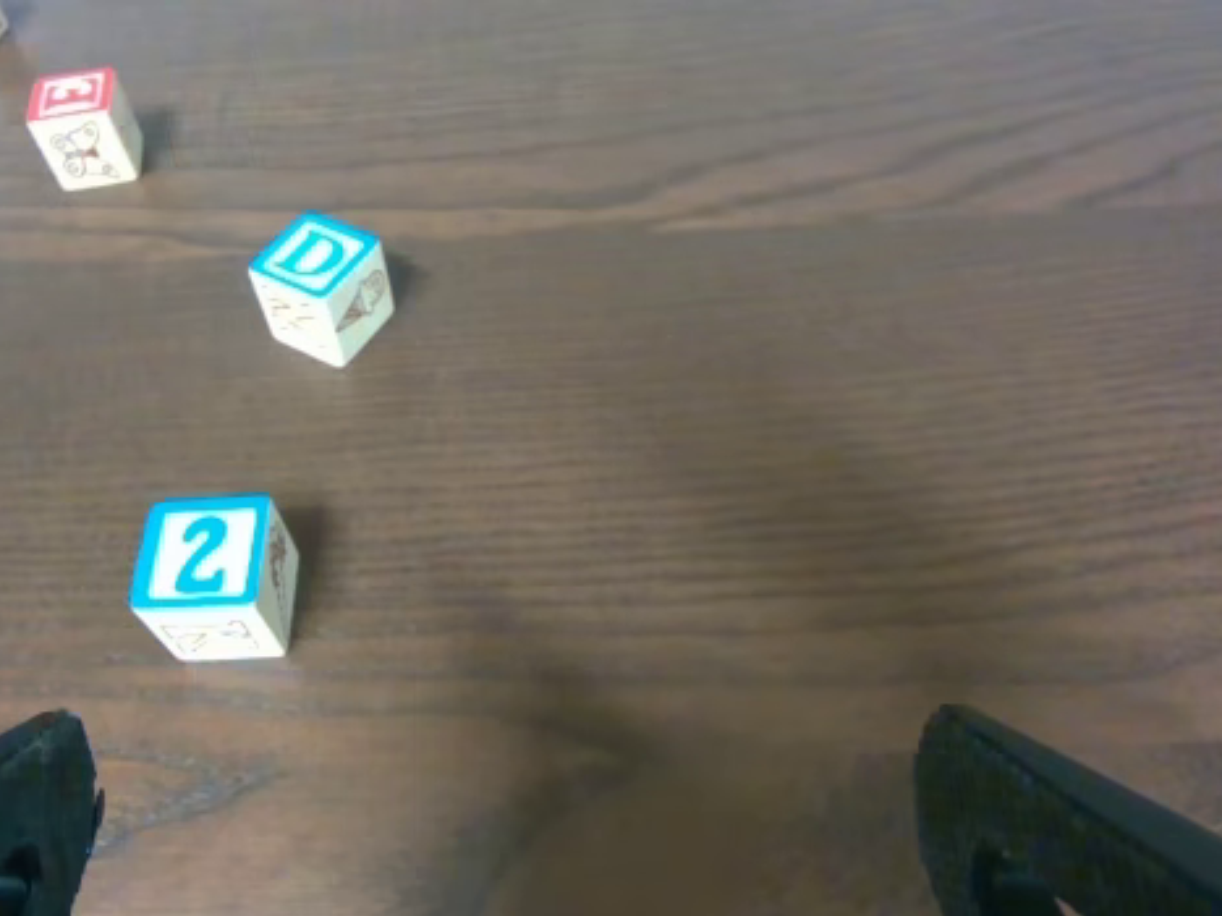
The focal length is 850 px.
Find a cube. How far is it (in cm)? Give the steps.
Position in the image: (85, 126)
Edge pixels: (75, 74), (94, 185)
Span in the image = √((94 − 75)² + (185 − 74)²) = 113 px
Physical span ≈ 4.0 cm
Depth = focal length × physical span / span in the image = 850 × 4.0 / 113 = 30.1 cm
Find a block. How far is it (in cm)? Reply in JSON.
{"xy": [213, 600], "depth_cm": 19.2}
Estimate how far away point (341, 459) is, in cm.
24.8
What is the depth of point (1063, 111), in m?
0.320
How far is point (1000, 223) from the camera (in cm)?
28.7
